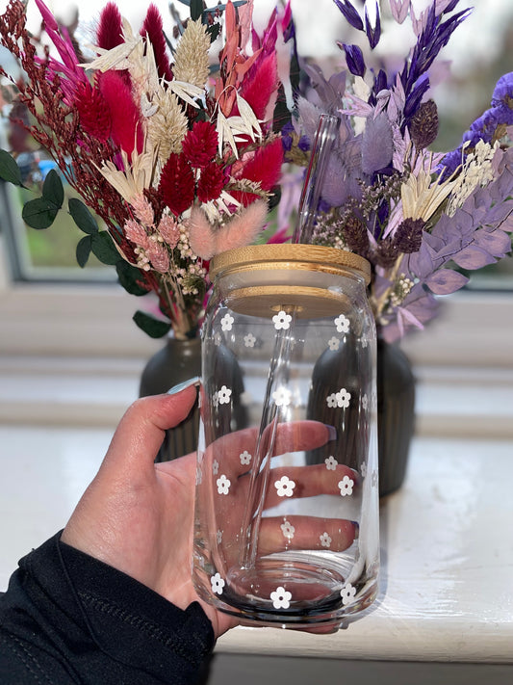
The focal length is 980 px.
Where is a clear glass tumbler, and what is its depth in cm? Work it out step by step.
Position in the image: (289, 438)
Opposite edges: (289, 245), (289, 626)
Span in the image = 626 - 245 = 381 px
Actual span ≈ 16.3 cm
Depth = focal length × actual span / span in the image = 980 × 16.3 / 381 = 41.9 cm
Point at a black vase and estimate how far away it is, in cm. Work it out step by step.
Position in the image: (386, 409)
Opposite edges: (349, 348), (394, 490)
Span in the image = √((394 - 349)² + (490 - 348)²) = 149 px
Actual span ≈ 8.1 cm
Depth = focal length × actual span / span in the image = 980 × 8.1 / 149 = 53.3 cm
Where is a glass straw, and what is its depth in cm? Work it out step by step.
Position in the image: (282, 345)
Opposite edges: (243, 565), (324, 114)
Span in the image = √((324 - 243)² + (565 - 114)²) = 458 px
Actual span ≈ 19.7 cm
Depth = focal length × actual span / span in the image = 980 × 19.7 / 458 = 42.2 cm
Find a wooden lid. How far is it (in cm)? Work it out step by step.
Position in the image: (291, 258)
Opposite edges: (214, 258), (370, 264)
Span in the image = √((370 - 214)² + (264 - 258)²) = 156 px
Actual span ≈ 6.2 cm
Depth = focal length × actual span / span in the image = 980 × 6.2 / 156 = 38.9 cm
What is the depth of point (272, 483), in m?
0.421
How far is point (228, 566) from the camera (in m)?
0.420
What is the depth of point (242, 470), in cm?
42.3
